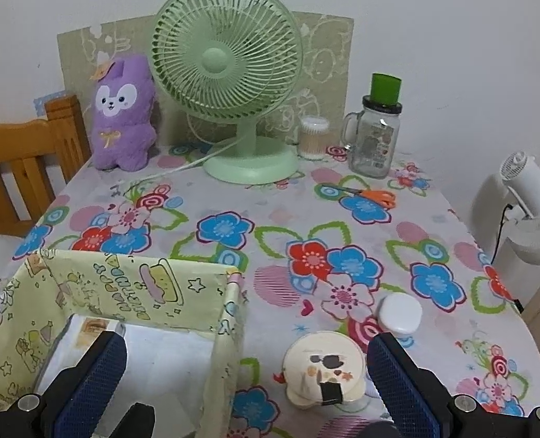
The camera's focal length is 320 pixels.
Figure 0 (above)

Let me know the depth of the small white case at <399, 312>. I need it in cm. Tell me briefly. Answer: 30.6 centimetres.
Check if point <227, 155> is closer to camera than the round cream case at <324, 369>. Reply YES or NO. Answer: NO
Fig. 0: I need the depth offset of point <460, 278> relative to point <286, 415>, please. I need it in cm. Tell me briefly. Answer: Point <460, 278> is 13.9 centimetres farther back.
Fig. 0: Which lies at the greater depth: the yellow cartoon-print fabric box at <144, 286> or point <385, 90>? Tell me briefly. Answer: That would be point <385, 90>.
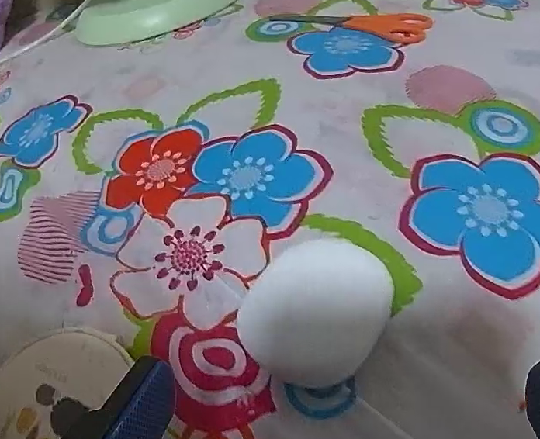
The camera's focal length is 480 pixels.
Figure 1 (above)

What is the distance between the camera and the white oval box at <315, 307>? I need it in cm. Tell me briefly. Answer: 15.2 centimetres from the camera.
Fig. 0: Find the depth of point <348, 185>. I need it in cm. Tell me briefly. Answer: I'd estimate 54.5 centimetres.
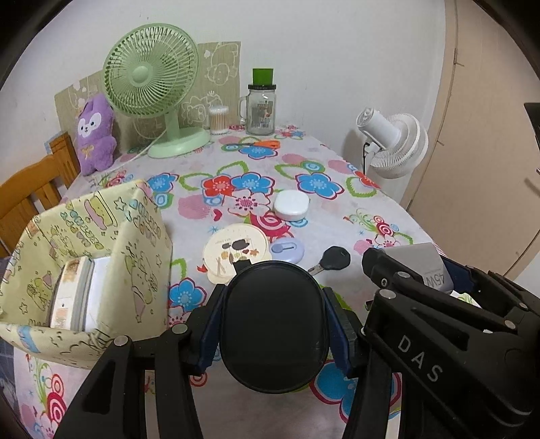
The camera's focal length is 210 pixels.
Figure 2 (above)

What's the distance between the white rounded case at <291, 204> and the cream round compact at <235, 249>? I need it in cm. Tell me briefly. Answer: About 10.1 centimetres.
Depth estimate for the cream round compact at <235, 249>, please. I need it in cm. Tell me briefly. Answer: The camera is 22.0 centimetres from the cream round compact at <235, 249>.
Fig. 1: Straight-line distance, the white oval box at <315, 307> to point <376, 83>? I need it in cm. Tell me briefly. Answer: They're about 16.9 centimetres apart.
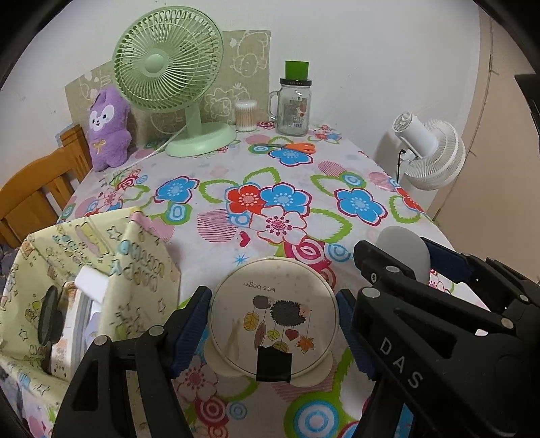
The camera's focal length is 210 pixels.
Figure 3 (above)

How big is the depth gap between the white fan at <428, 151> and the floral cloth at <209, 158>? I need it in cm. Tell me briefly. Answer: Something like 12.5 centimetres.
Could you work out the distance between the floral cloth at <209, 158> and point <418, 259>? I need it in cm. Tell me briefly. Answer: Roughly 38.5 centimetres.
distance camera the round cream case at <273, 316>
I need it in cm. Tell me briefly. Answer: Roughly 10.6 centimetres from the viewpoint.
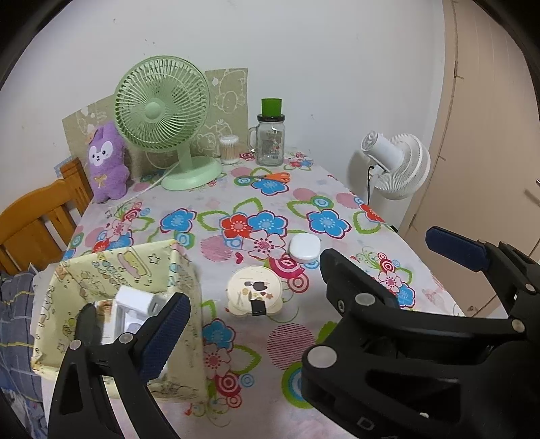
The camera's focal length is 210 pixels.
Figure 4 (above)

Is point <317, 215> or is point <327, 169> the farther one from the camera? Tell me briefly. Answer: I think point <327, 169>.
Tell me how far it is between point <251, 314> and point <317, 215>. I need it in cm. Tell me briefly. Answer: Around 23.3 centimetres.
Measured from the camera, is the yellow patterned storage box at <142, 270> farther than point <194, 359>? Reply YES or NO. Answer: YES
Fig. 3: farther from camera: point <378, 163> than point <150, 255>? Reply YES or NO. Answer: YES
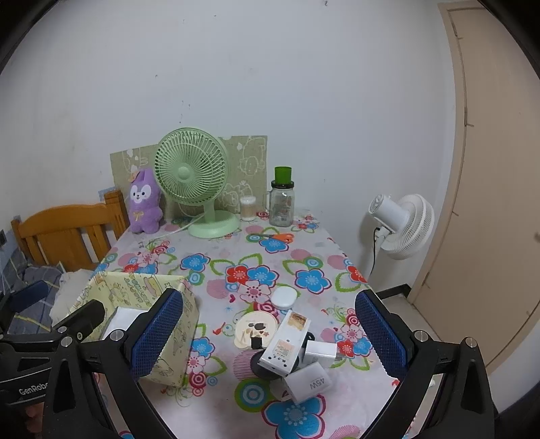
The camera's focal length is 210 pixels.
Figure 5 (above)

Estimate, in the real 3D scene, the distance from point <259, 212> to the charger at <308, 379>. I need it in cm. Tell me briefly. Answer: Straight line: 62.4 centimetres.
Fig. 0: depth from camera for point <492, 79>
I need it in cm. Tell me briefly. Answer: Point <492, 79> sits about 58.3 centimetres away.
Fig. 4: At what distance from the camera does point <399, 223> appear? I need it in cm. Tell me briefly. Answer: Close to 130.8 centimetres.
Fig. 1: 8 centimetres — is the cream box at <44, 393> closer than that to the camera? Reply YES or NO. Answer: NO
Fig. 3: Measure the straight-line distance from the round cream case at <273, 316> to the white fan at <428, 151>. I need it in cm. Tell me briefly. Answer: 73.2 centimetres or so.
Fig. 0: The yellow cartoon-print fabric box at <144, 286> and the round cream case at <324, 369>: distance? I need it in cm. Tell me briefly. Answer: I'd say 17.2 centimetres.
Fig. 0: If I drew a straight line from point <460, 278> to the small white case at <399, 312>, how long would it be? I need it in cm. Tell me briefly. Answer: The distance is about 13.9 centimetres.
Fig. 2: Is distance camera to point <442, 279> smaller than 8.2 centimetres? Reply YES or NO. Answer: NO
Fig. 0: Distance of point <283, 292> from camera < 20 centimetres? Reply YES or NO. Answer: NO
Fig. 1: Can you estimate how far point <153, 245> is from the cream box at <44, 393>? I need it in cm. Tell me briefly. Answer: Best guess: 8.1 centimetres.
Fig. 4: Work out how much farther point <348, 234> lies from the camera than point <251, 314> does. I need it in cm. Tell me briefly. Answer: Estimated 11.2 centimetres.
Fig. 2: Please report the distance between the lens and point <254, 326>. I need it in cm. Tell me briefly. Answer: Estimated at 9.6 centimetres.
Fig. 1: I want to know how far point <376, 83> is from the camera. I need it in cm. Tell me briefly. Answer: About 27.1 centimetres.
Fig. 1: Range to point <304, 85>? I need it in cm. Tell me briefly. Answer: Estimated at 28.1 centimetres.
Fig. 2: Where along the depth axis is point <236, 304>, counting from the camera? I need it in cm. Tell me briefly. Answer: It's about 10.4 centimetres away.
